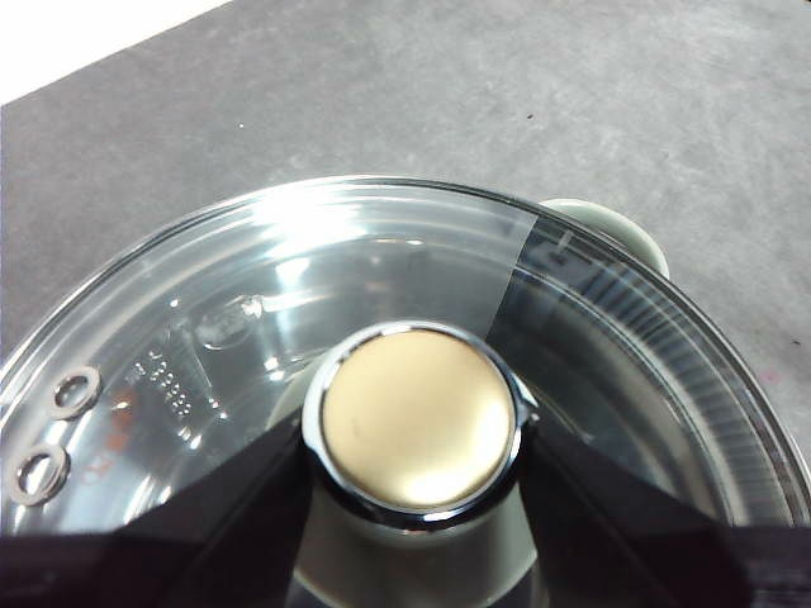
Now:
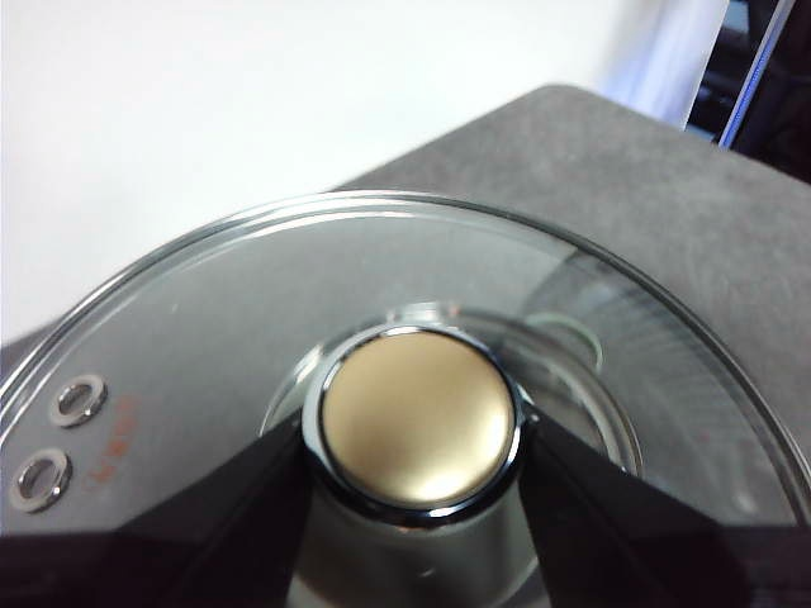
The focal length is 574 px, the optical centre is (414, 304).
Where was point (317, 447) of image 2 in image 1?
moved
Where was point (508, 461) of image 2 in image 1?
moved
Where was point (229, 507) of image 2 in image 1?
on the gripper
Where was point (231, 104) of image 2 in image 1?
out of view
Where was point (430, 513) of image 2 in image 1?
moved
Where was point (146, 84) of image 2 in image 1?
out of view
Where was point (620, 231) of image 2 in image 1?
[614, 78]
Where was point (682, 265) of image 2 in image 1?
[702, 125]
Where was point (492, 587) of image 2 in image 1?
moved
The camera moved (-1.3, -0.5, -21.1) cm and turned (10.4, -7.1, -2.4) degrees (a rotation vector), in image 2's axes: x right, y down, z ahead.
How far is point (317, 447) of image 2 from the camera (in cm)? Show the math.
In image 1: it moved, so can't triangulate
Estimated depth ≈ 10.4 cm
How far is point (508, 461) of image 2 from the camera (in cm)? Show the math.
In image 1: it moved, so can't triangulate
Estimated depth ≈ 10.2 cm
